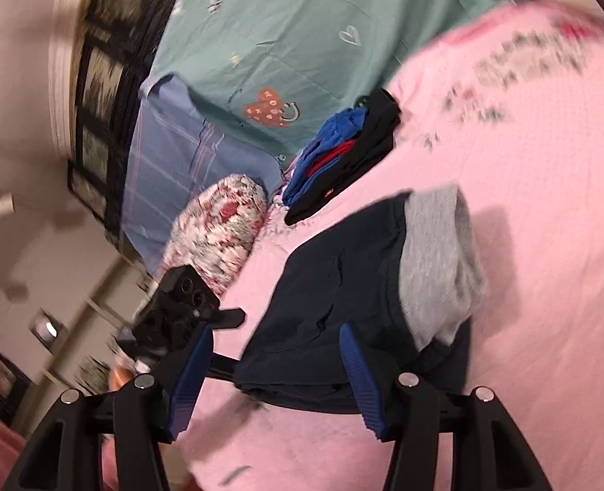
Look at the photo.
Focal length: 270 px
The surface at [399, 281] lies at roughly 5.4 in from the camera.
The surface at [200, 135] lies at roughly 33.2 in from the camera.
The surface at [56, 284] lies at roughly 67.4 in from the camera.
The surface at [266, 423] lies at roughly 8.2 in from the camera.
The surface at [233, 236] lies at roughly 29.3 in from the camera.
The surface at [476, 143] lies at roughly 9.7 in from the camera.
